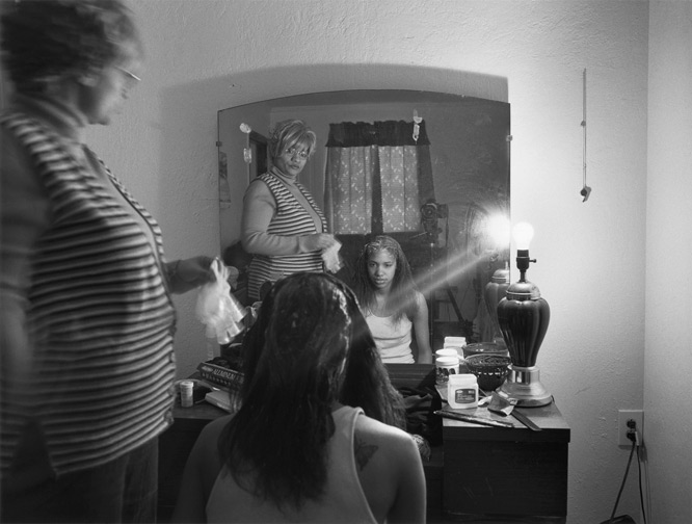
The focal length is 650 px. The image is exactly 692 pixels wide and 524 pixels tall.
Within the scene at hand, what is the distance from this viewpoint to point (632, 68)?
5.19ft

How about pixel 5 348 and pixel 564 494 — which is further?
pixel 564 494

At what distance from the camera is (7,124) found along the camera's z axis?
0.61m

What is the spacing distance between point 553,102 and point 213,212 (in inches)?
34.5

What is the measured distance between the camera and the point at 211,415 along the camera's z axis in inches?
44.2

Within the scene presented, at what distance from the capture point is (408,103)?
161cm

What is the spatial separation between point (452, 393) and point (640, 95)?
0.88 meters

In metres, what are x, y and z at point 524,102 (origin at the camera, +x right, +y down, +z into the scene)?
(0.44, -0.40, 1.62)

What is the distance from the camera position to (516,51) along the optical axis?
1.59 meters

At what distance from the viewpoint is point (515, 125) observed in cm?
163

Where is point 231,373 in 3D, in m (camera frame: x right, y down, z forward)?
(-0.22, 0.21, 1.23)

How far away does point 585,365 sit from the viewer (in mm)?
1660

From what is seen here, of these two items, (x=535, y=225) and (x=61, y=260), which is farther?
(x=535, y=225)

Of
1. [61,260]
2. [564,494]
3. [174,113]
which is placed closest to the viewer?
[61,260]

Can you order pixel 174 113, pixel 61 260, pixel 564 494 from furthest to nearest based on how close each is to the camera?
pixel 174 113 > pixel 564 494 > pixel 61 260

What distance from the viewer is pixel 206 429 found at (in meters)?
0.85

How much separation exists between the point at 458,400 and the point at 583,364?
0.49 metres

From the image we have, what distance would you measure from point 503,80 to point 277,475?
118 cm

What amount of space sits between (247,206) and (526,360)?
0.74 meters

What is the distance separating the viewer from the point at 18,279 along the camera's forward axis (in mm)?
602

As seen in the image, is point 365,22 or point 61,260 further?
point 365,22

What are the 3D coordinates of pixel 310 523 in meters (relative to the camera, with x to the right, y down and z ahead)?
(-0.04, 0.31, 0.78)

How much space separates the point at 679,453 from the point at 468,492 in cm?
57
